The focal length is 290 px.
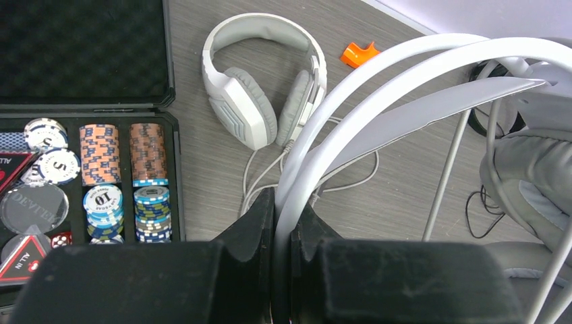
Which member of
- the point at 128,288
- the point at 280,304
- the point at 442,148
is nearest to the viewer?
the point at 128,288

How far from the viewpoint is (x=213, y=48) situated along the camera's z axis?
0.418m

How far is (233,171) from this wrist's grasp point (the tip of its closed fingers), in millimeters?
303

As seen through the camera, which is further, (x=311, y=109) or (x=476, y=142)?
(x=476, y=142)

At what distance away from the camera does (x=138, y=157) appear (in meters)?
0.342

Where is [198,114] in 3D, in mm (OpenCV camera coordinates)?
(-130, -74, 434)

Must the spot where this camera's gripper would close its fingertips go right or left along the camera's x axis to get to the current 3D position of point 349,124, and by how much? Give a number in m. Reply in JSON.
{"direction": "right", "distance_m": 0.024}

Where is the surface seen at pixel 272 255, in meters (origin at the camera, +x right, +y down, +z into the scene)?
(-0.005, 0.031, 0.100)

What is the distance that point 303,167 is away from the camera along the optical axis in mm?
105

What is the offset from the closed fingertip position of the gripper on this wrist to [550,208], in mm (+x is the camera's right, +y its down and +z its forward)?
(143, 6, 3)

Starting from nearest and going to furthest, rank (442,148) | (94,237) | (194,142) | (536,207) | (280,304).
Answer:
1. (280,304)
2. (536,207)
3. (94,237)
4. (194,142)
5. (442,148)

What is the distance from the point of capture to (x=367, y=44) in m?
0.547

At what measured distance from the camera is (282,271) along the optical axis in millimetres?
99

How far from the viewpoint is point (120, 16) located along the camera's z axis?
316mm

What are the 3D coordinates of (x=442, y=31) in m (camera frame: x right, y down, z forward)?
(0.332, -0.281, 0.613)

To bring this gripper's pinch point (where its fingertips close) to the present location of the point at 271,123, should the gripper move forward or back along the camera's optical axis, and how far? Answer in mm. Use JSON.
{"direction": "forward", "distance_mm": 227}

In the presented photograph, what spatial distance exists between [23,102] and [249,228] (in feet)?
1.213

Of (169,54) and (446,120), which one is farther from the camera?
(446,120)

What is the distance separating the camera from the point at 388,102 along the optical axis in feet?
0.320

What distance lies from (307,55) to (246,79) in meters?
0.140

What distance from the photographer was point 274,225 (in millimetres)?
111

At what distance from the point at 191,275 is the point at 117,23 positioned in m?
0.375

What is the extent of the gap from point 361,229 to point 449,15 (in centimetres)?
45.5

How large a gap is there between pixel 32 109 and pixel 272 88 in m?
0.309

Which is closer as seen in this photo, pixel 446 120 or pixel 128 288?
pixel 128 288

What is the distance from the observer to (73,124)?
33.4cm
